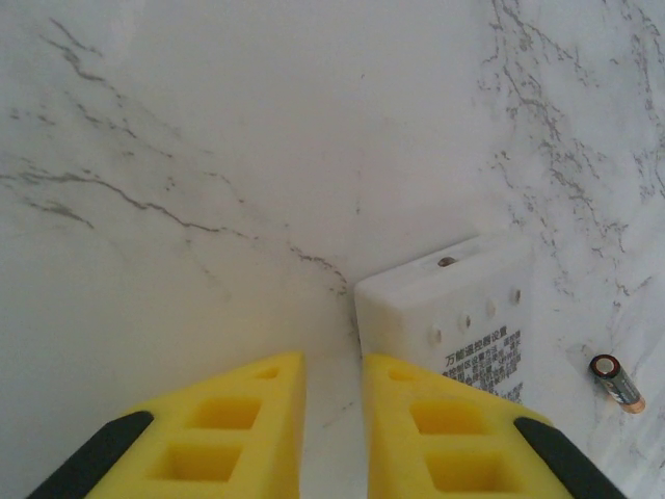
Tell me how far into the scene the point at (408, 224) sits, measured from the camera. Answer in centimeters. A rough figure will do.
10
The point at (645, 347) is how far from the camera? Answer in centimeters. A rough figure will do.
19
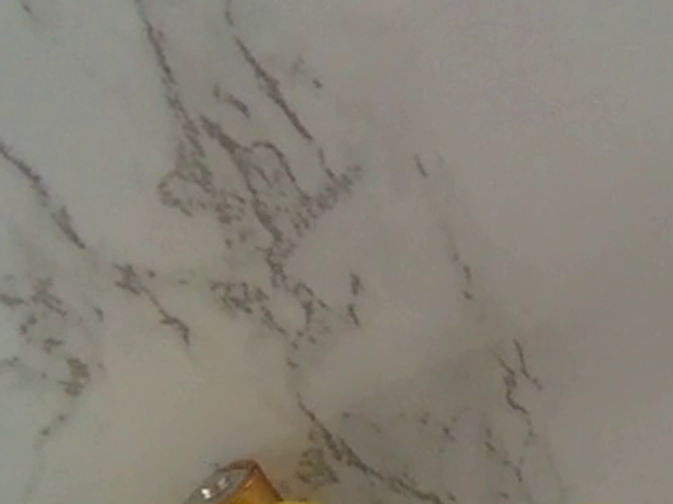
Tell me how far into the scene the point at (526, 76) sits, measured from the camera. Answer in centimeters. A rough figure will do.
10
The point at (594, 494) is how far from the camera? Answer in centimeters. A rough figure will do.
11
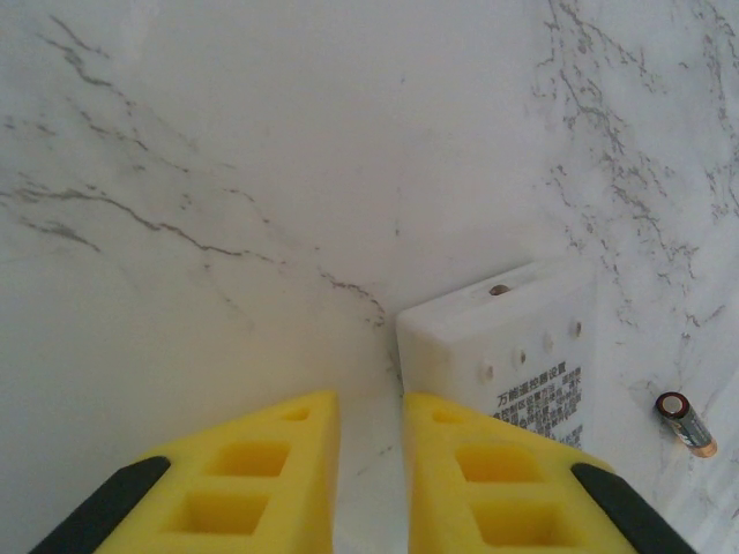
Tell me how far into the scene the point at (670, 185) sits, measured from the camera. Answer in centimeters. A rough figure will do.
14
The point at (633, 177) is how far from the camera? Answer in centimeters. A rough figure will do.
13
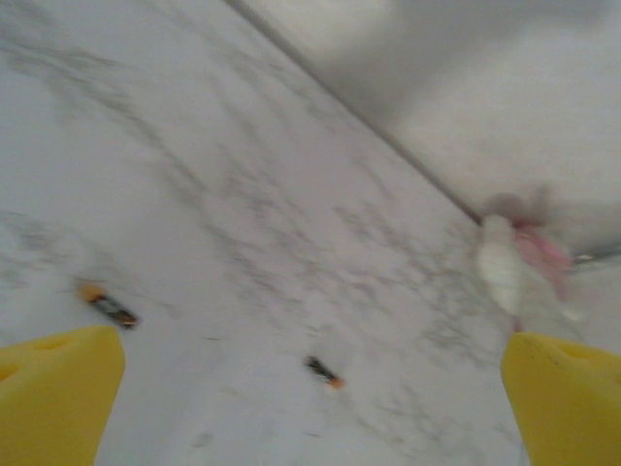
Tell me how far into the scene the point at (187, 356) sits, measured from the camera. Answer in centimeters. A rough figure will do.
28
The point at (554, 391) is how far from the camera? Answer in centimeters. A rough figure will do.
8
